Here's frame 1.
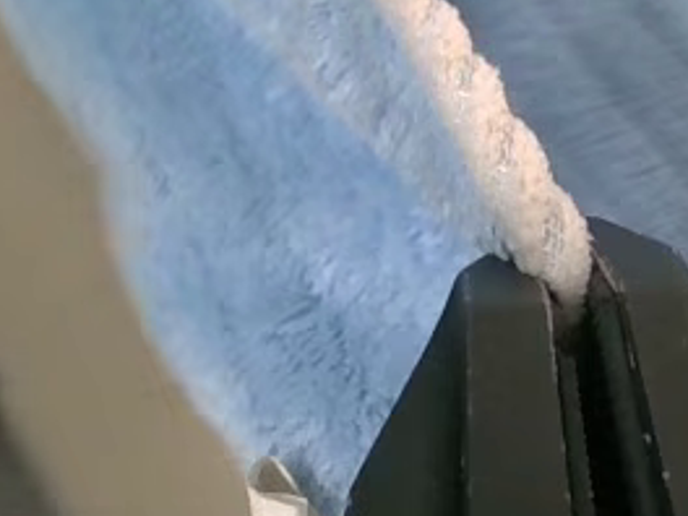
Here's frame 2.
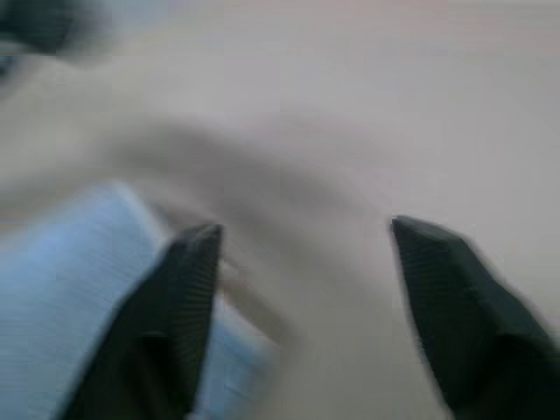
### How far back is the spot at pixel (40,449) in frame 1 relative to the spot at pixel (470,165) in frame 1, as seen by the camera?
about 7.2 centimetres

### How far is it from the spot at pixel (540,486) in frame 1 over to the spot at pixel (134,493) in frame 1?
about 10.0 centimetres

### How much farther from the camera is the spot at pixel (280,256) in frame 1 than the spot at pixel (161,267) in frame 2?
6.2 centimetres

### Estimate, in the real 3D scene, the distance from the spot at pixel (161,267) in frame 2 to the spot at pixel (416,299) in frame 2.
about 6.1 centimetres

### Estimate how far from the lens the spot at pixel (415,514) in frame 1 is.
about 6.4 centimetres

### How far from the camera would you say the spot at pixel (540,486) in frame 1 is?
about 6.2 centimetres

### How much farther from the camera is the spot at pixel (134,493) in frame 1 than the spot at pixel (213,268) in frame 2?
6.0 centimetres

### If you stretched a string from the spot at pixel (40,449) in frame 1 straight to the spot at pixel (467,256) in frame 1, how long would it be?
about 8.1 centimetres

